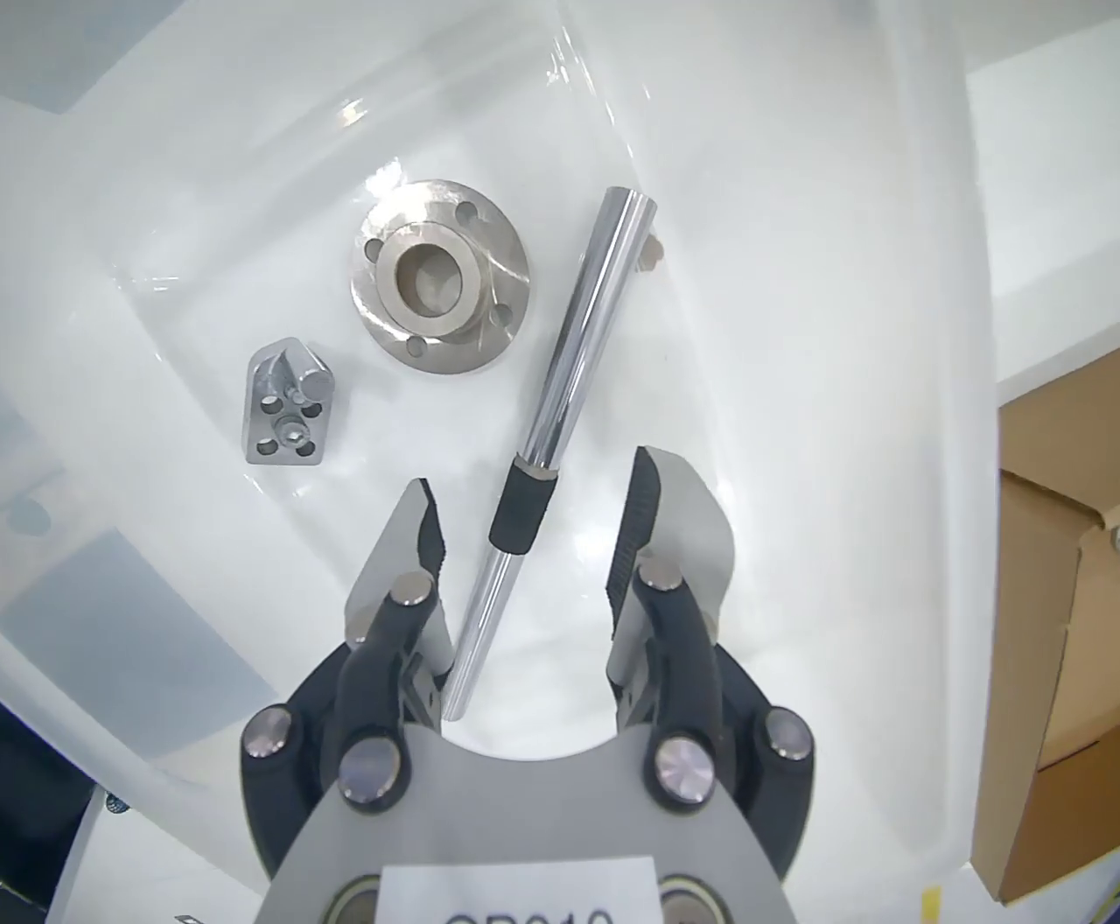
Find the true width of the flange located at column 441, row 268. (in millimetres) approximately 59 mm
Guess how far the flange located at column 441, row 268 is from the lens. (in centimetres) approximately 13.9 cm
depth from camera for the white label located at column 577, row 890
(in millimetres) approximately 46 mm
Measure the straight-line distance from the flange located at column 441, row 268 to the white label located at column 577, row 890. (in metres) approximately 0.152 m
